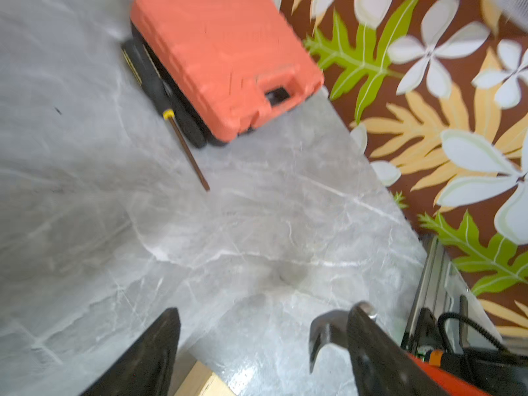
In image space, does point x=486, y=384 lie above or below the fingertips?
Below
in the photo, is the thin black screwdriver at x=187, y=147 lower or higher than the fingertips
Higher
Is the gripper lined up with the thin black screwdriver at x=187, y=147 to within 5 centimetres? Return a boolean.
False
